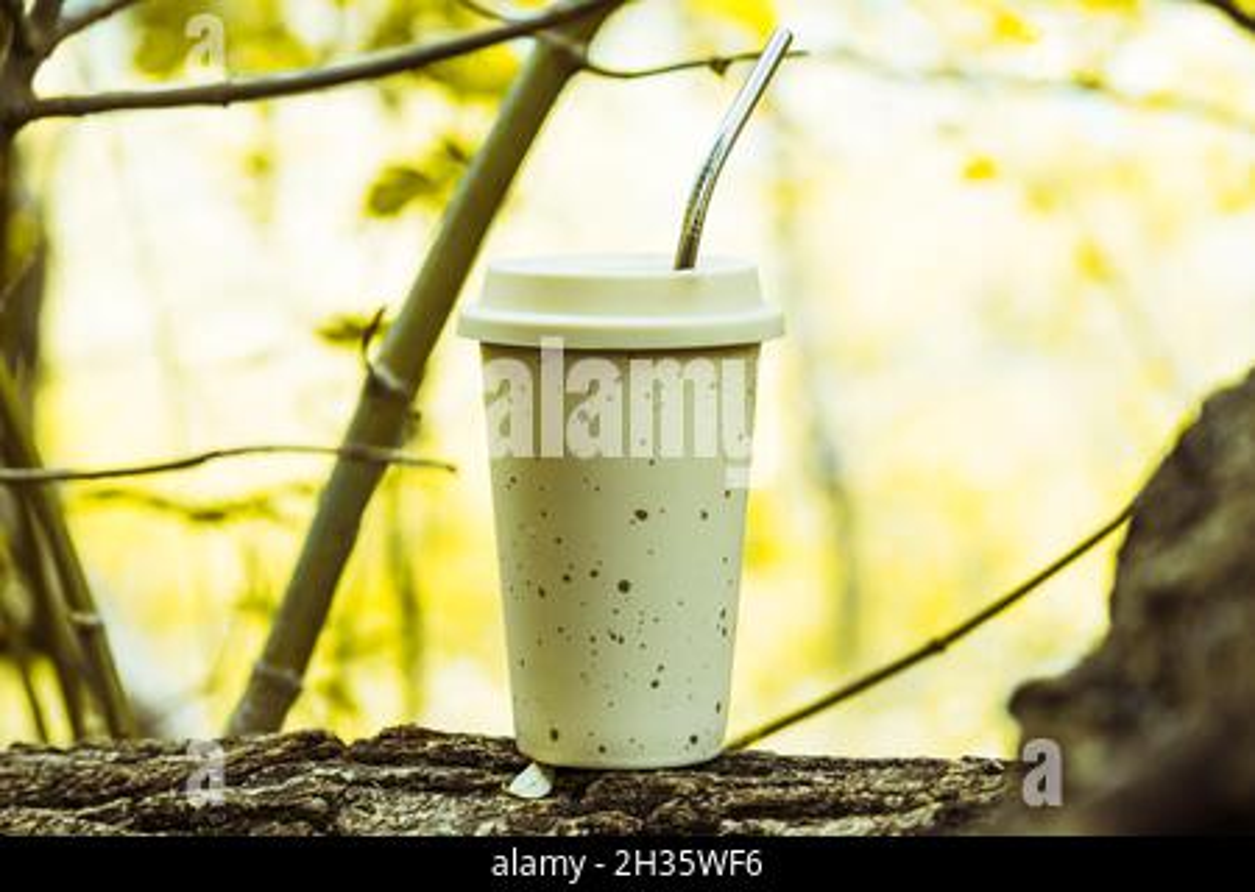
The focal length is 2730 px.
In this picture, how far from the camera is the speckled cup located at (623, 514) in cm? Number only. 76.2
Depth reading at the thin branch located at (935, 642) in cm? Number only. 83.5
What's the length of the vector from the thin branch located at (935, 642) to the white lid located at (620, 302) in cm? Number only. 16.0
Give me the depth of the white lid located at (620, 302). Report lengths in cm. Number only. 75.4
